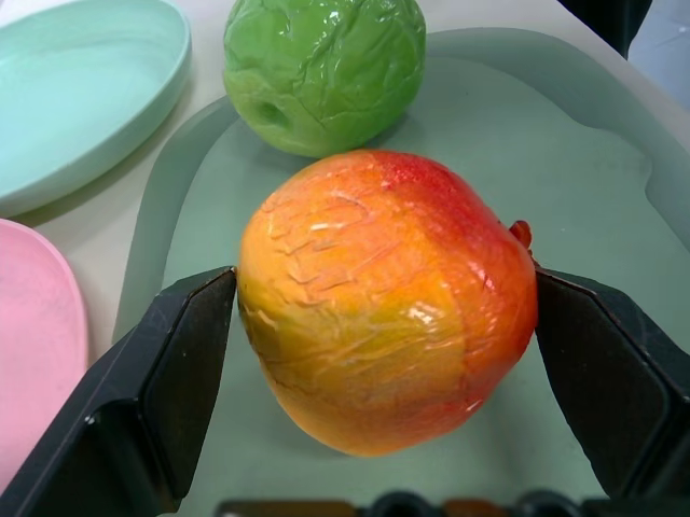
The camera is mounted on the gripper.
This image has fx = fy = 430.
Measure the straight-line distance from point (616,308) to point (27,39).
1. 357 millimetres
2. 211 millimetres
1.
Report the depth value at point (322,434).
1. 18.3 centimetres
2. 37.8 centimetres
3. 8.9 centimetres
3.
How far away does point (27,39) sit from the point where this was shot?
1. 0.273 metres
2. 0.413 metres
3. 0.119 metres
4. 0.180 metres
1.
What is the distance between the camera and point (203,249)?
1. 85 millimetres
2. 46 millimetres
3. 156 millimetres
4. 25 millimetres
3.
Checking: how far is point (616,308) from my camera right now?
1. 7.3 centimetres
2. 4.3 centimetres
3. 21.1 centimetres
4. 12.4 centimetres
1.
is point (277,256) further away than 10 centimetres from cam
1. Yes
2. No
2.
